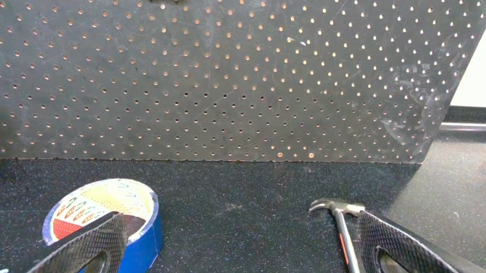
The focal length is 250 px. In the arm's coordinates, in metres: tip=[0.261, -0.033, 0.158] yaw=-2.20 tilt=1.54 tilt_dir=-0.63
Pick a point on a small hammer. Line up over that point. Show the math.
Small hammer: at (339, 208)
Going straight down, the gripper lands: below the picture
Error right in the picture ≈ 0.130 m
Error up in the picture ≈ 0.151 m
Picture right, in the arm's axes = (cos(yaw), sin(yaw)) = (cos(-2.20), sin(-2.20)) = (-0.589, -0.808)
Picture up, in the arm's axes = (-sin(yaw), cos(yaw)) = (0.808, -0.589)
Move = error right × picture right + error up × picture up = 0.130 × (-0.589, -0.808) + 0.151 × (0.808, -0.589) = (0.045, -0.194) m
Target = tip + move = (0.261, -0.033) + (0.045, -0.194) = (0.306, -0.227) m
Length of the move = √(0.045² + (-0.194)²) = 0.199 m
Lined up already (within 0.02 m)? 0.199 ≥ 0.02, so no
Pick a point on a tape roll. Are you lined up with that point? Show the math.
Tape roll: at (125, 196)
Going straight down, the gripper lands: below the picture
Error right in the picture ≈ -0.112 m
Error up in the picture ≈ 0.119 m
Picture right, in the arm's axes = (cos(yaw), sin(yaw)) = (cos(-2.20), sin(-2.20)) = (-0.589, -0.808)
Picture up, in the arm's axes = (-sin(yaw), cos(yaw)) = (0.808, -0.589)
Move = error right × picture right + error up × picture up = -0.112 × (-0.589, -0.808) + 0.119 × (0.808, -0.589) = (0.162, 0.020) m
Target = tip + move = (0.261, -0.033) + (0.162, 0.020) = (0.423, -0.013) m
Length of the move = √(0.162² + 0.020²) = 0.163 m
Lined up (within 0.02 m)? 0.163 ≥ 0.02, so no
